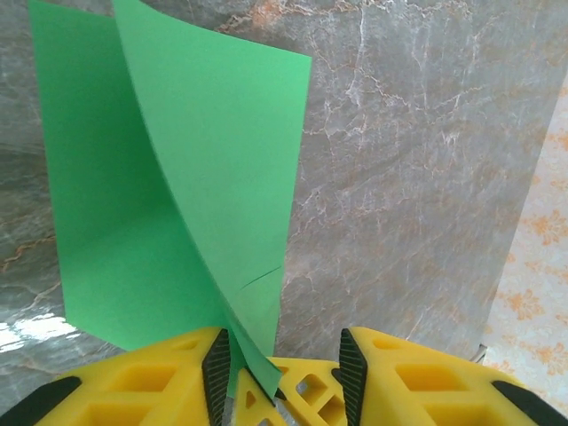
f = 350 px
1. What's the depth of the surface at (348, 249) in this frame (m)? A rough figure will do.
About 0.22 m.
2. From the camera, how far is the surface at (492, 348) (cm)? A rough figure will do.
About 64 cm.
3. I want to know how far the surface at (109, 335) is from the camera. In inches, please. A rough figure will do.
About 5 in.
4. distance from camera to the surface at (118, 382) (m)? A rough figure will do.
About 0.07 m.
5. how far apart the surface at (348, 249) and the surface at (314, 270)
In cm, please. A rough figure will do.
About 3 cm.
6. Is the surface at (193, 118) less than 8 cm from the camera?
No.
